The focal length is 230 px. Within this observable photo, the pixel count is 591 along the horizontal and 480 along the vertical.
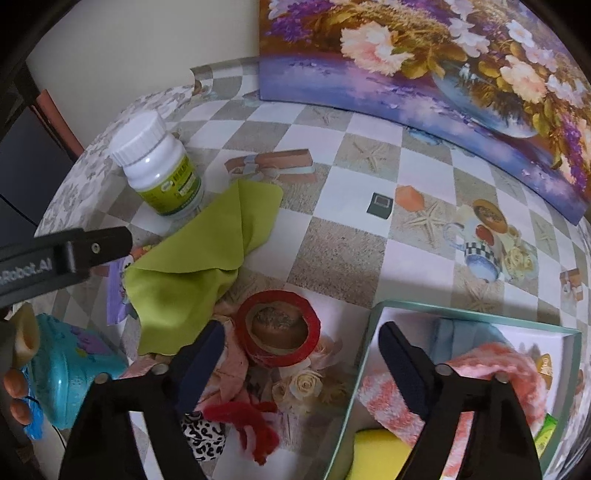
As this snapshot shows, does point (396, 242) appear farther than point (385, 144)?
No

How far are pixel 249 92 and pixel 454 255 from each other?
0.369 m

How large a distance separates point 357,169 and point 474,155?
0.595ft

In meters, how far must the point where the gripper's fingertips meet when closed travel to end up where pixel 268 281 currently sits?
0.053

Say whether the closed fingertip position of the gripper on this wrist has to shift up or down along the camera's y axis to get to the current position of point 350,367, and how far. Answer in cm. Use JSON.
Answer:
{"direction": "down", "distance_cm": 3.8}

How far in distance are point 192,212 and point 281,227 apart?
3.69 inches

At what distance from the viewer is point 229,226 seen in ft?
0.583

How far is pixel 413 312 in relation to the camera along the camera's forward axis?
142mm

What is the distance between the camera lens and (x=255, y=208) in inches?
7.47

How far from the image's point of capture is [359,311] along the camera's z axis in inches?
6.21

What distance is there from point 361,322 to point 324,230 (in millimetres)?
79

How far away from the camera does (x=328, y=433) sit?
12.6cm

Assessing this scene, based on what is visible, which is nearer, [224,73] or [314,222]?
[314,222]

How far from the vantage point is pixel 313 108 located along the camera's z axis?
0.837 ft

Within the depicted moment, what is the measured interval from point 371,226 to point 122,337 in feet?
0.826

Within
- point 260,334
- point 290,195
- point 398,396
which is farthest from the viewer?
point 290,195

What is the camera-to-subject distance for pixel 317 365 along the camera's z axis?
0.479 feet

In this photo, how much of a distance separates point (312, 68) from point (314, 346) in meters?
0.310

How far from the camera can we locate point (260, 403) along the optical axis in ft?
0.416

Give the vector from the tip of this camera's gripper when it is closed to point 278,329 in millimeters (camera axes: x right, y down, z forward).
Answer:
(-16, 13, 29)

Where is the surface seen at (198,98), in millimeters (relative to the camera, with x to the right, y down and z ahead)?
(-185, -298, 310)

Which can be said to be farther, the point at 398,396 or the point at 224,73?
the point at 224,73

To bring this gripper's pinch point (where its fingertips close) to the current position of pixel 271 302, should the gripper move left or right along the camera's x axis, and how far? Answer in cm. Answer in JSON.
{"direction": "left", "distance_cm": 2.0}

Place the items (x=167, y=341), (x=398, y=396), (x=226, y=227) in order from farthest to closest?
(x=226, y=227)
(x=167, y=341)
(x=398, y=396)

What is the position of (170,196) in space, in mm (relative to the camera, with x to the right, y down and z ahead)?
(-111, -55, 167)

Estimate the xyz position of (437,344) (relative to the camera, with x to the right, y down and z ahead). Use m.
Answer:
(0.096, 0.059, 0.129)

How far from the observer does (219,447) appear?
11.8 centimetres
